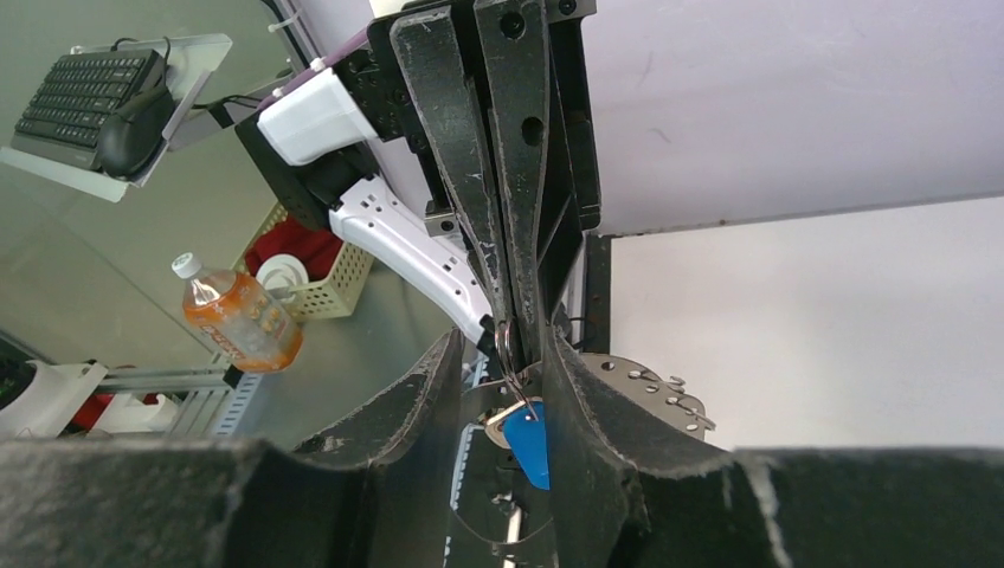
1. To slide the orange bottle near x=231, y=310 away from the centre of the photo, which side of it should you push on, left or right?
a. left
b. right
b. right
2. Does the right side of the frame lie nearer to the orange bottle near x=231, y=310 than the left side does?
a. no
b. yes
a. no
